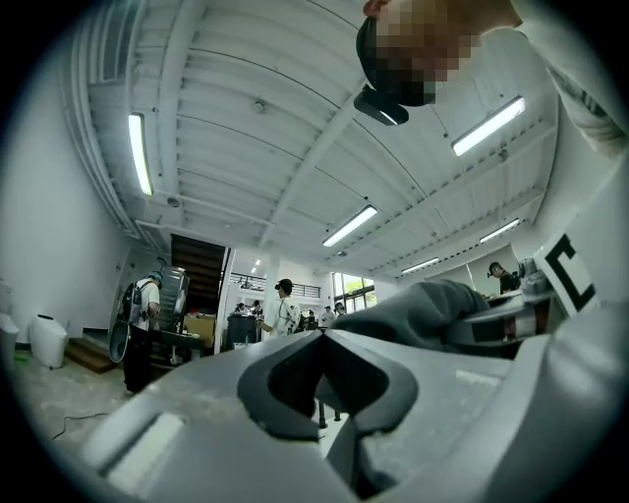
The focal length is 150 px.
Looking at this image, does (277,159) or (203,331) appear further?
(203,331)

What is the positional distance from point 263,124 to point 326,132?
2.115 ft

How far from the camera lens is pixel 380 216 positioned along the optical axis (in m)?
2.49

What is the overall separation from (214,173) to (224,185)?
0.727ft

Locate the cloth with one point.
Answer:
(432, 305)

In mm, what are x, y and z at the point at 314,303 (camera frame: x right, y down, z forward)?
(-157, 1757, 5215)

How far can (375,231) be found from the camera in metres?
2.82

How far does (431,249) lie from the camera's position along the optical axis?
334.8cm

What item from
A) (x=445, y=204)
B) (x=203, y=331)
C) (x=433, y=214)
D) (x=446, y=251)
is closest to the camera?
(x=203, y=331)

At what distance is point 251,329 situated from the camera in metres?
2.55

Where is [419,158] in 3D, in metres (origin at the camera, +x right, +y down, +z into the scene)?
(1.260, -1.218, 1.466)

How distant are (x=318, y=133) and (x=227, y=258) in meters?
3.07

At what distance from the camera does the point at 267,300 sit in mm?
2691

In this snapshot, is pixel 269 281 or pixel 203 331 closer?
pixel 203 331

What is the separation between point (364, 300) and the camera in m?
4.94

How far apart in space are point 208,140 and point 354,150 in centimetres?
166.1

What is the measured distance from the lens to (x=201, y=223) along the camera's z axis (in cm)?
238.9

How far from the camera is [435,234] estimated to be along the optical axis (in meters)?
2.94
